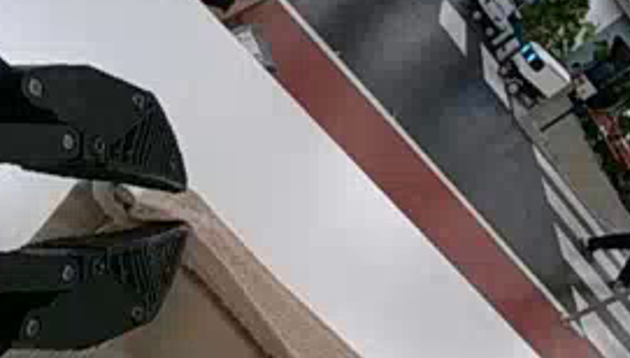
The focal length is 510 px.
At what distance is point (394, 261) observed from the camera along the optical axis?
1.452ft

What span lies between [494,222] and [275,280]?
337.5 centimetres

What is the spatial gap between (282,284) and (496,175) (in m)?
4.153

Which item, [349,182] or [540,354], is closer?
[349,182]

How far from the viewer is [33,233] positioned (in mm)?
239

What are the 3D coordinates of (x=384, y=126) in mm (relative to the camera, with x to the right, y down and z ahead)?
(416, -305, 2962)

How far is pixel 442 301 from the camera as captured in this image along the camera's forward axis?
1.520ft

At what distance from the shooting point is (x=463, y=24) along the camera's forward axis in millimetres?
7543

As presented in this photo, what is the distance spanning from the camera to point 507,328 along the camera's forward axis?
52.6 cm

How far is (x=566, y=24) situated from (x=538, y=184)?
4.350 metres

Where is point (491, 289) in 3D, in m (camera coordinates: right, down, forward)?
(0.993, 0.620, 2.723)

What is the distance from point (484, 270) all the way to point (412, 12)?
3.486m

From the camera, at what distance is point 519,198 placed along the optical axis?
4.274 metres

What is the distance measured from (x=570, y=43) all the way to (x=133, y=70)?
352.64 inches

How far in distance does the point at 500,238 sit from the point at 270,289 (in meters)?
3.321

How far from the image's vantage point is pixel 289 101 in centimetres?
46.9

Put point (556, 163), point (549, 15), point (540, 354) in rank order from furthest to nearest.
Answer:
point (549, 15) → point (556, 163) → point (540, 354)

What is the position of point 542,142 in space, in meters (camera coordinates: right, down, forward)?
(3.006, -0.477, 6.435)

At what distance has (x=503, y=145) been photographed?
4984 millimetres

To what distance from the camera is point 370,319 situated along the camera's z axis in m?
0.374

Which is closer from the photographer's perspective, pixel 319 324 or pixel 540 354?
pixel 319 324

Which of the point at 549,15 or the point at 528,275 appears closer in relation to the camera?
the point at 528,275

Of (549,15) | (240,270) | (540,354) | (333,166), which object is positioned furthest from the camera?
(549,15)
